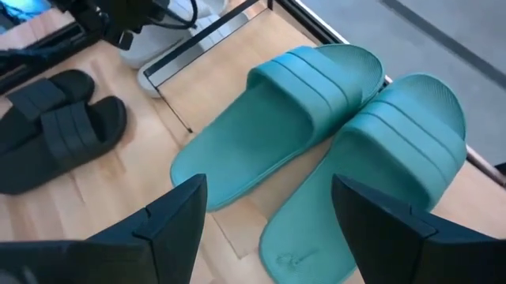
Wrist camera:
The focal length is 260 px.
**Question:** Nudging the black slide seen at x=83, y=127 sideways with fingers on its right side in the camera's view: away from the gripper or toward the gripper?
**Answer:** Away from the gripper.

**Question:** A helper must lay a rope straight from the camera to one object. Which requires the longest rope, the black slide seen at x=83, y=127 or the teal slide seen at x=310, y=87?
**Answer:** The black slide.

**Question:** Which border of the image, left or right, is nearer to the black slide seen at x=83, y=127?
**Answer:** Left.

**Question:** Seen from the wrist camera, if the arm fetches the teal slide seen at x=310, y=87 and brings it back to the gripper's starting point, is the trip back a move to the left?
**Answer:** Yes.

